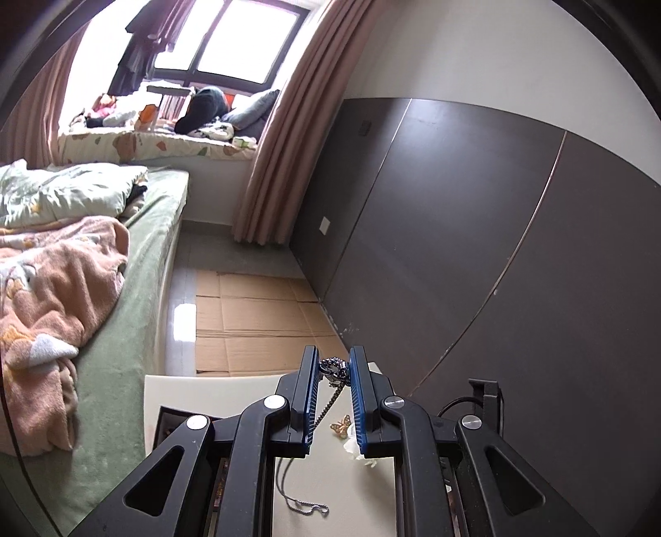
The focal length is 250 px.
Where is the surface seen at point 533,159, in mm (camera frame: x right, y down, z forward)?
(571, -363, 484)

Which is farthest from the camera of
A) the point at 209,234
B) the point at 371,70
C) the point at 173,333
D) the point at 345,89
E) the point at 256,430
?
the point at 209,234

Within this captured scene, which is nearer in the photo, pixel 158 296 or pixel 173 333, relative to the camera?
pixel 158 296

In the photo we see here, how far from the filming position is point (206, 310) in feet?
3.478

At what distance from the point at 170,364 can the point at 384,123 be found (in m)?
1.398

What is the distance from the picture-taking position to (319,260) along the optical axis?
1485 millimetres

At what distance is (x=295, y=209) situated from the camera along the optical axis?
65.57 inches

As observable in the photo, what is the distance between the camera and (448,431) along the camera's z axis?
0.211 feet

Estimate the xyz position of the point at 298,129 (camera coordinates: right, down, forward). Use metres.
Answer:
(-0.205, -0.939, 1.290)

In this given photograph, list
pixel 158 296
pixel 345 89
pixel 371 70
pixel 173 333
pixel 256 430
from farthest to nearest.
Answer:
pixel 345 89
pixel 371 70
pixel 173 333
pixel 158 296
pixel 256 430

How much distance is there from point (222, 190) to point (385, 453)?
5.689 feet

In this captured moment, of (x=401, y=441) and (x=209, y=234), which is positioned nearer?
(x=401, y=441)

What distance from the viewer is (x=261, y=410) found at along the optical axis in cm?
7.1

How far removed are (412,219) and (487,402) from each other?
81.6cm

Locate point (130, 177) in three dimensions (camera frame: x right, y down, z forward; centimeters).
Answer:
(-69.0, -37.6, 60.3)

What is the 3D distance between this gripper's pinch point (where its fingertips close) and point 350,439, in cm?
29.8

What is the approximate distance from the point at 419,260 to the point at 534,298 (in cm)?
43.5

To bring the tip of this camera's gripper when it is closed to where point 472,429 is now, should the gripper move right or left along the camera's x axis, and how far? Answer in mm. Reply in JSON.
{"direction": "right", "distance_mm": 42}

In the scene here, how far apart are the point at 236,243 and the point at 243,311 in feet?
2.252

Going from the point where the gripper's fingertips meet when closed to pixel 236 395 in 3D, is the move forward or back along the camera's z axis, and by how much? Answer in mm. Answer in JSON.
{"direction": "forward", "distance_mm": 214}

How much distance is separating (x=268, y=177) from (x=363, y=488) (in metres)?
1.546

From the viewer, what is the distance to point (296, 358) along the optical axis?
103.1 cm

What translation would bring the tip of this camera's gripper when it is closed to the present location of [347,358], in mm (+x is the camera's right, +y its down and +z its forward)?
(67, 291, 1007)

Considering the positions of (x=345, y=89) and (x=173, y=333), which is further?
(x=345, y=89)

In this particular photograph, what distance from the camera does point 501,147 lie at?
571 millimetres

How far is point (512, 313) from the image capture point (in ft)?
1.837

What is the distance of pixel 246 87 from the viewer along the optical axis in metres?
1.756
